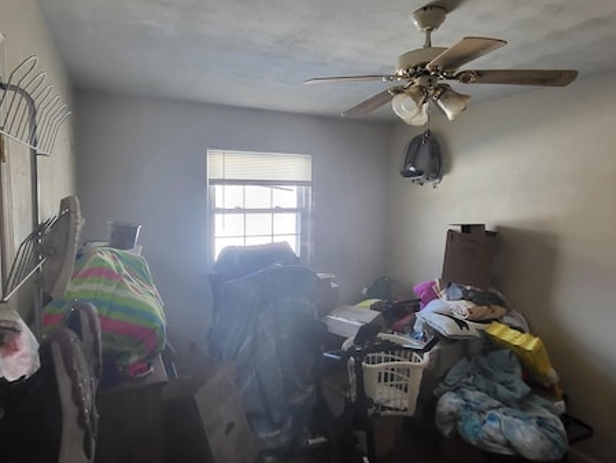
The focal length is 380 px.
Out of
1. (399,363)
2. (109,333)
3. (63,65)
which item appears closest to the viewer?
(109,333)

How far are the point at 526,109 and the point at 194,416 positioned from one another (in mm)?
2960

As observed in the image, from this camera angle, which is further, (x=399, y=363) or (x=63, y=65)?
(x=63, y=65)

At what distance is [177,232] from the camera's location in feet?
11.2

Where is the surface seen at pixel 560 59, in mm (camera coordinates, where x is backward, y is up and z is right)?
(-2135, 980, 1442)

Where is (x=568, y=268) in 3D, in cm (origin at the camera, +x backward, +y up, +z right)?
(-257, -25, 177)

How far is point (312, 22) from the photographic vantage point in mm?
1715

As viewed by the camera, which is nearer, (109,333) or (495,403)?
(109,333)

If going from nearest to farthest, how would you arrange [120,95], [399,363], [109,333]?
[109,333] < [399,363] < [120,95]

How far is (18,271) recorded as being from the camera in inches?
38.4

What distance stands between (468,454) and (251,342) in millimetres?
1581

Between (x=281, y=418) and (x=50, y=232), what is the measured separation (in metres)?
1.87

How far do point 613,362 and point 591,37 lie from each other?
1909 mm

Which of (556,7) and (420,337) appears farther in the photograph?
(420,337)

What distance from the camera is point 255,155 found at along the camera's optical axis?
12.1 feet

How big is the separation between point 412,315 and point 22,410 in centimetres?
287

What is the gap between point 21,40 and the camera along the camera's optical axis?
1.33 m

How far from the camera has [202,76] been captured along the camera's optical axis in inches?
101

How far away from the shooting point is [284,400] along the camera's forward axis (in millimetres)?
2367

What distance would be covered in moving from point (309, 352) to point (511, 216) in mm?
1863

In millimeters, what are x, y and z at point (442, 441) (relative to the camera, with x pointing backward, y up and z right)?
(-2592, -1414, 907)

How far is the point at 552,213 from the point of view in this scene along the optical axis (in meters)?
2.65

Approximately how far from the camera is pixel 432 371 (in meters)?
2.65
